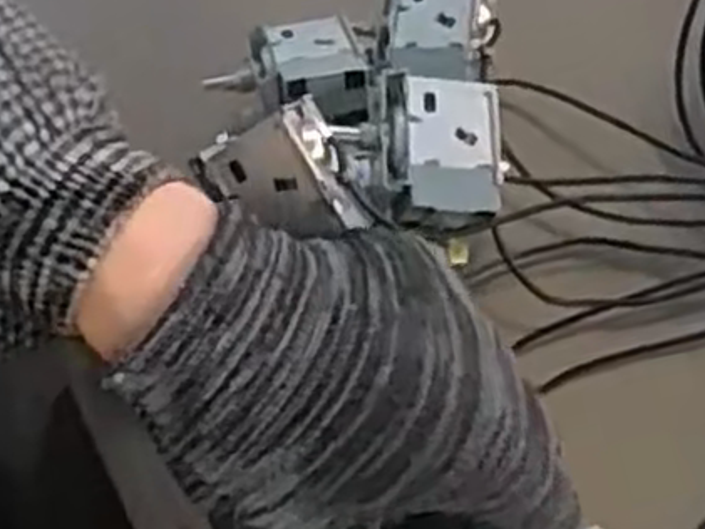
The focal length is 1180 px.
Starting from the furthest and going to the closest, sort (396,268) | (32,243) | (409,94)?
(409,94) > (396,268) > (32,243)

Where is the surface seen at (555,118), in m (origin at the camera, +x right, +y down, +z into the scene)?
(0.078, -0.057, 0.451)

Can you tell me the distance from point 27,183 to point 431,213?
0.405 feet

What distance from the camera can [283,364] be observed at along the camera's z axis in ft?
0.949

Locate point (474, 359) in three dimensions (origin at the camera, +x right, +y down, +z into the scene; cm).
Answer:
(3.1, 2.4, 30.5)

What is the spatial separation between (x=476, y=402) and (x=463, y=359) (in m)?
0.016

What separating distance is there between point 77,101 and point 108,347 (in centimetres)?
6.7

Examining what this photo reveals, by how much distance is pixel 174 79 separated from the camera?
565 millimetres

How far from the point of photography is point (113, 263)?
0.288 meters

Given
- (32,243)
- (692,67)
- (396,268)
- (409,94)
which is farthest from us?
(692,67)

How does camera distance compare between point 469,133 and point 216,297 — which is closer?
point 216,297

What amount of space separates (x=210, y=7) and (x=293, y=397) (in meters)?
0.311

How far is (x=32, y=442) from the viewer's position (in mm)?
444

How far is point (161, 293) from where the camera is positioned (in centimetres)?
28.8

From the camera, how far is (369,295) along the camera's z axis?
307mm

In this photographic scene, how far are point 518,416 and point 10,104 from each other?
0.487 ft

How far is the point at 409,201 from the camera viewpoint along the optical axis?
0.354m

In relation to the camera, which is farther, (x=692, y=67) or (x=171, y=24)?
(x=171, y=24)

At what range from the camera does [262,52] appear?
1.336 ft

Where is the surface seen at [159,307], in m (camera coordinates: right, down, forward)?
(-0.046, 0.010, 0.288)

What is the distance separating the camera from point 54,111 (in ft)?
0.979

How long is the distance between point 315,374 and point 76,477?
0.185 m

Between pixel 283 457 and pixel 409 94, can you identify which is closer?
pixel 283 457
